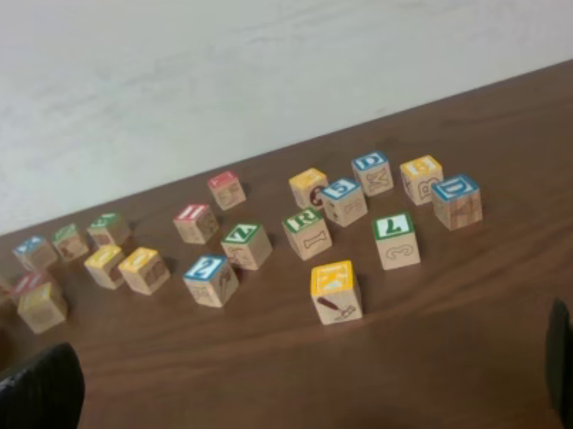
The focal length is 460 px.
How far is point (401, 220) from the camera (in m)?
0.361
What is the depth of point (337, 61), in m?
0.578
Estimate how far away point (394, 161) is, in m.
0.508
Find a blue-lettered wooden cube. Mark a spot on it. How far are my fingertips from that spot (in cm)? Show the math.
Where the fingertips would meet: at (301, 377), depth ≈ 9.5 cm
Blue-lettered wooden cube: at (457, 191), depth ≈ 37.1 cm
Forward = object depth − fingertip depth = 37.1 − 9.5 = 27.6 cm
Right of the fingertips ≈ 12.5 cm
Down from the fingertips ≈ -4.9 cm
Straight-line distance = √(forward² + right² + down²) = √(27.6² + 12.5² + (-4.9)²) = 30.7 cm
